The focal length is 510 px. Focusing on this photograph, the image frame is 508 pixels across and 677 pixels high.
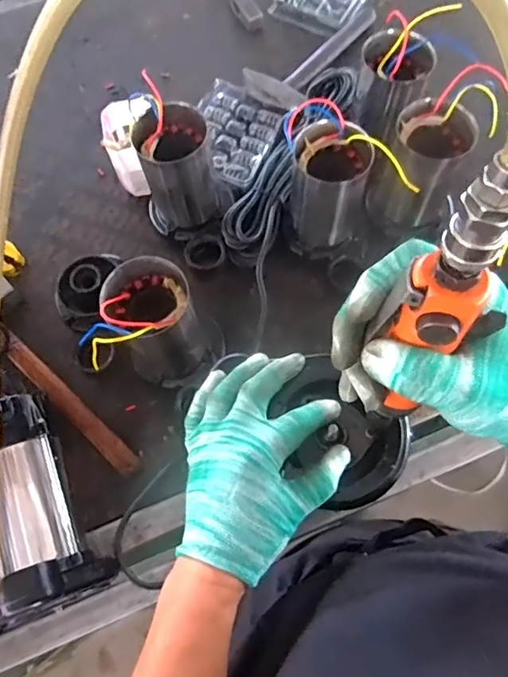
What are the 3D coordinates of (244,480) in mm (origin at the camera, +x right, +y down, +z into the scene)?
(-6, 100, 358)

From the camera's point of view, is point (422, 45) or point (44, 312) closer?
point (422, 45)

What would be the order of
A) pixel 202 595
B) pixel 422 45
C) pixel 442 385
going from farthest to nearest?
pixel 422 45, pixel 202 595, pixel 442 385

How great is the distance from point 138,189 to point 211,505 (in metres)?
0.52

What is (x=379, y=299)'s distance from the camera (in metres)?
0.27

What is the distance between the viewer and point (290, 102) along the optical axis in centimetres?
77.6

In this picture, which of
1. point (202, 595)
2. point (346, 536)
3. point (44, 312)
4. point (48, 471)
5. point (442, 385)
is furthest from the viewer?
point (44, 312)

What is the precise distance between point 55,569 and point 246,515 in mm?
235

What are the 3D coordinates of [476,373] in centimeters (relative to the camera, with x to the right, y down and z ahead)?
(11.4, 1.8, 26.0)

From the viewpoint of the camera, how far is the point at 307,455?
419mm

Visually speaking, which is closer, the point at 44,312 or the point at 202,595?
the point at 202,595

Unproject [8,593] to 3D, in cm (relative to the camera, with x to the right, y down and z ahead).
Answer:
(-21.4, 22.2, 44.3)

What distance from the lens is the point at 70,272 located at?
0.65 m

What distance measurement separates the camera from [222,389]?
15.78 inches

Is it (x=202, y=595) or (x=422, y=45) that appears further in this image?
(x=422, y=45)

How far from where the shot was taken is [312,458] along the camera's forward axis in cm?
41.9

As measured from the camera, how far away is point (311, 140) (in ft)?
2.00

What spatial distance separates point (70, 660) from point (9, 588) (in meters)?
1.01

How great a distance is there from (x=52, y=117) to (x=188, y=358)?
0.48 metres

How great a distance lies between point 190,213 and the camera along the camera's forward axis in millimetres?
693

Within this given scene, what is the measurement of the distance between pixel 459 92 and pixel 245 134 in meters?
0.32

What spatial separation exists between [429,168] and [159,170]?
13.24 inches

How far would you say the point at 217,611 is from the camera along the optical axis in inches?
13.47
